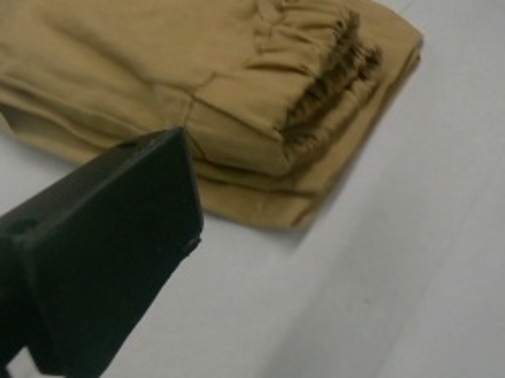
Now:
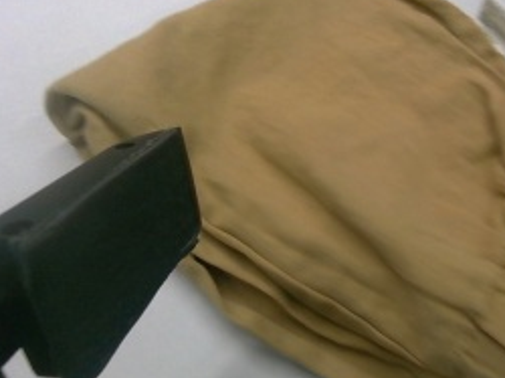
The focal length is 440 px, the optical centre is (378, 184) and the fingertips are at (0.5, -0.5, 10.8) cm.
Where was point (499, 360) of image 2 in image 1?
[208, 116]
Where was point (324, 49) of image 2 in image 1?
out of view
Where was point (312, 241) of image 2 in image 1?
[83, 73]
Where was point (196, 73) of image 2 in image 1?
out of view
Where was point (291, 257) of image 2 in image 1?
[65, 86]
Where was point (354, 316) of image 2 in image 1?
[116, 120]
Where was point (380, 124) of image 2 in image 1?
out of view
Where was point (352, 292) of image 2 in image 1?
[113, 101]
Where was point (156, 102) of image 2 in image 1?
out of view
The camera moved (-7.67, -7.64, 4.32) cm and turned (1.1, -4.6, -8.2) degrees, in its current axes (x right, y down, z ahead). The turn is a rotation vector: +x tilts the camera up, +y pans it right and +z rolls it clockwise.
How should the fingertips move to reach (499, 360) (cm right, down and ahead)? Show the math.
In image 1: (208, 116)
Lens distortion: small
Corrected for the turn = (208, 116) rotated by (-1.1, 4.6, 8.2) degrees = (258, 106)
Disparity in y = 106 − 360 = -254 px
Pixels from centre = 106 − 184 = -78 px
Depth = (focal length × move down − pixels from centre × move ahead) / disparity = (440 × (-7.64) − (-78) × 4.32) / (-254) = (-3361.6 − (-336.96)) / (-254) = -3024.64 / (-254) = 11.9 cm
Right of the camera = (x − centre x) × depth / focal length = (499 − 378) × 11.9 / 440 = 3.3 cm
Down from the camera = (y − centre y) × depth / focal length = (360 − 184) × 11.9 / 440 = 4.8 cm
Offset = (right, down, depth) − fingertips = (3.3, 4.8, 11.9) − (0.5, -0.5, 10.8) = (2.8, 5.3, 1.1) cm
Between the fingers? no
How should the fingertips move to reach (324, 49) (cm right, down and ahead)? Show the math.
In image 1: out of view, so can't triangulate
Depth ≈ 20.7 cm
Right of the camera = (x − centre x) × depth / focal length = (324 − 378) × 20.7 / 440 = -2.5 cm
Down from the camera = (y − centre y) × depth / focal length = (49 − 184) × 20.7 / 440 = -6.4 cm
Offset = (right, down, depth) − fingertips = (-2.5, -6.4, 20.7) − (0.5, -0.5, 10.8) = (-3.0, -5.9, 9.9) cm
Between the fingers? no
